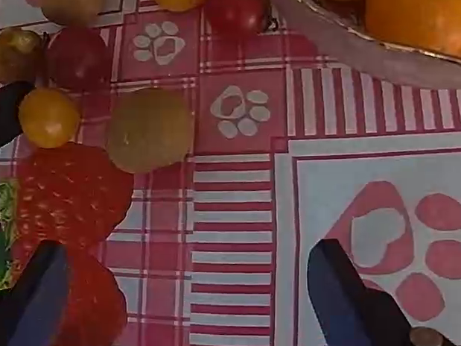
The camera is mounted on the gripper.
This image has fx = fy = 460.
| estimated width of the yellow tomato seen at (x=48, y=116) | 2.1 cm |
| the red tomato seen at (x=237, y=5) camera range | 13.9 cm |
